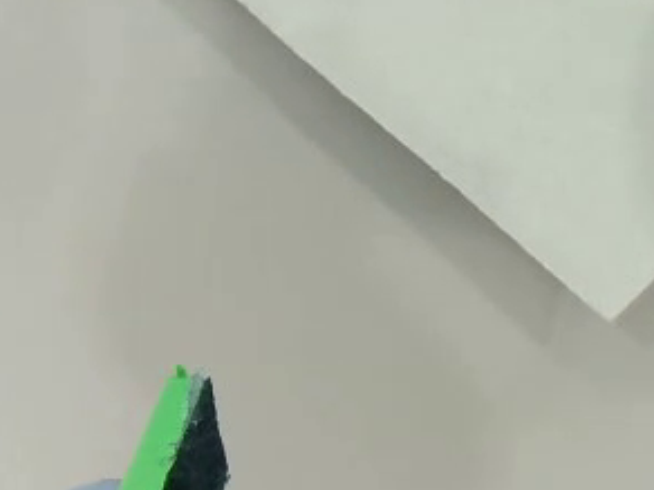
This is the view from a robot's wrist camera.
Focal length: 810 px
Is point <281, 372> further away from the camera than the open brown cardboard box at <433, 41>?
yes
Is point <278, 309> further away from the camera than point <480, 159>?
yes
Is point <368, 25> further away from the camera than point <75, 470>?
no
